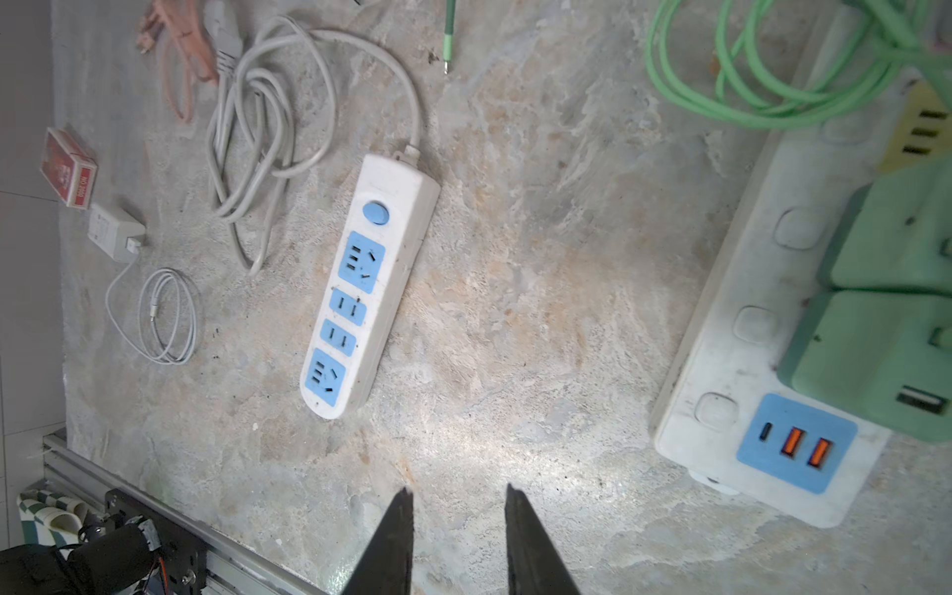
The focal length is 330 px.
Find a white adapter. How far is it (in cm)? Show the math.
Location: (114, 226)
Edge pixels: (100, 248), (127, 213)
Apparent span = √((127 - 100)² + (248 - 213)²) = 44 px
True span ≈ 4.9 cm
Distance from the camera = focal length · true span / apparent span = 330 · 4.9 / 44 = 36.8 cm
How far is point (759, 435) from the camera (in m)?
0.159
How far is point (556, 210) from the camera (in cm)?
21.9
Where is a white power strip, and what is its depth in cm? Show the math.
Location: (394, 193)
Edge pixels: (325, 418), (405, 163)
Apparent span = √((405 - 325)² + (418 - 163)²) = 267 px
True span ≈ 19.2 cm
Distance from the camera = focal length · true span / apparent span = 330 · 19.2 / 267 = 23.7 cm
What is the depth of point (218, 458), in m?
0.374
